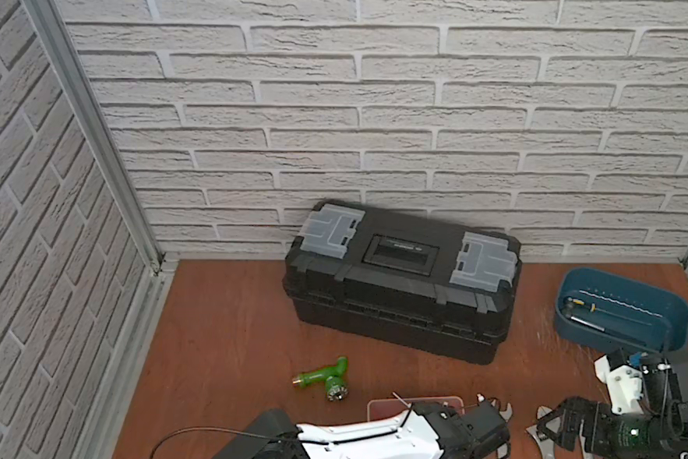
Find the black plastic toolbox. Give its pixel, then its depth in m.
(354, 271), 0.972 m
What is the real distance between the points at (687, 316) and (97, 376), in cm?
111.4
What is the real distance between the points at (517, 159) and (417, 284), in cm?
33.9
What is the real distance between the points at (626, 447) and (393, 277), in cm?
46.6
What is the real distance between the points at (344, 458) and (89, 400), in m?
0.723
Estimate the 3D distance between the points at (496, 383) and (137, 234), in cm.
79.5
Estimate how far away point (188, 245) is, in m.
1.244
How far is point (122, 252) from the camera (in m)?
1.152
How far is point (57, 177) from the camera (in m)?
0.919
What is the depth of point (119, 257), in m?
1.138
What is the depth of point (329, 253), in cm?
99.5
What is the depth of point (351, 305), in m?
1.004
